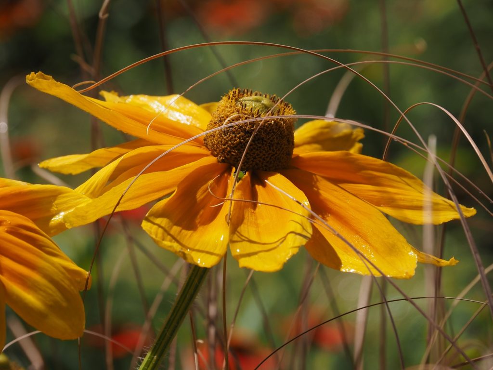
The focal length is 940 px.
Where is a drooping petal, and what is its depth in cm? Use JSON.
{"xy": [382, 185], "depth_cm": 21.0}
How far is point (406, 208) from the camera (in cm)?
20.5
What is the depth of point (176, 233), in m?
0.185
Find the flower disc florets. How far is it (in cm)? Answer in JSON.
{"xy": [239, 135], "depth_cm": 20.9}
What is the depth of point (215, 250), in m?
0.180
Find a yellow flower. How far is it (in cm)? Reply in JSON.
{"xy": [262, 186], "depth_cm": 20.5}
